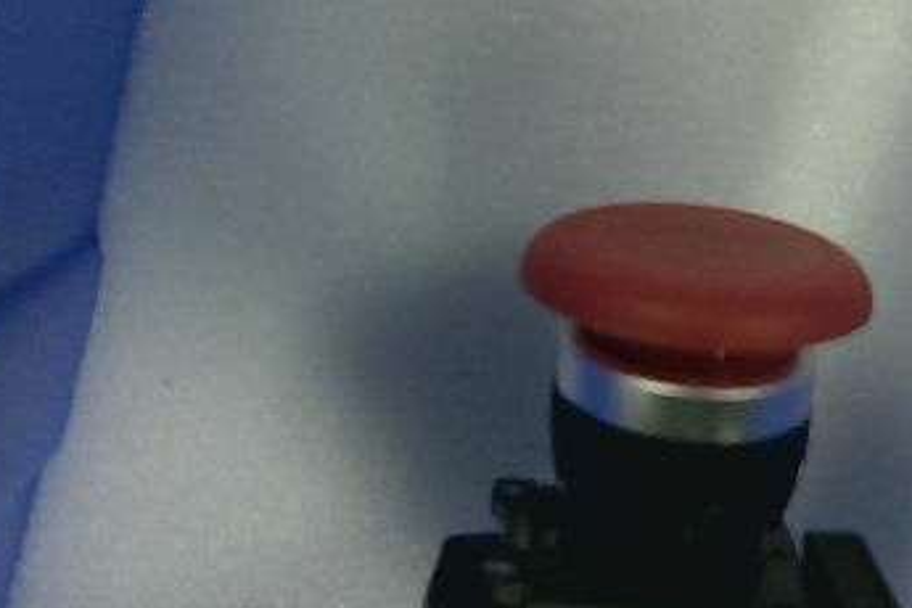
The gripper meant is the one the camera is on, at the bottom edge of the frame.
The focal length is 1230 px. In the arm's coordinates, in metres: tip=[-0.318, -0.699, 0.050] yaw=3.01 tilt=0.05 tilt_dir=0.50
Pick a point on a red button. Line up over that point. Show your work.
Red button: at (693, 284)
Where the gripper would land: (650, 606)
Error right in the picture: about 0.005 m
Error up in the picture: about 0.047 m
Picture right, in the arm's axes = (cos(yaw), sin(yaw)) = (cos(3.01), sin(3.01)) = (-0.991, 0.131)
Picture up, in the arm's axes = (-sin(yaw), cos(yaw)) = (-0.131, -0.991)
Move = error right * picture right + error up * picture up = 0.005 * (-0.991, 0.131) + 0.047 * (-0.131, -0.991) = (-0.011, -0.046) m
Target = tip + move = (-0.318, -0.699) + (-0.011, -0.046) = (-0.329, -0.745) m
Distance to move = sqrt((-0.011)^2 + (-0.046)^2) = 0.047 m
Lined up already (within 0.02 m)? 0.047 >= 0.02, so no
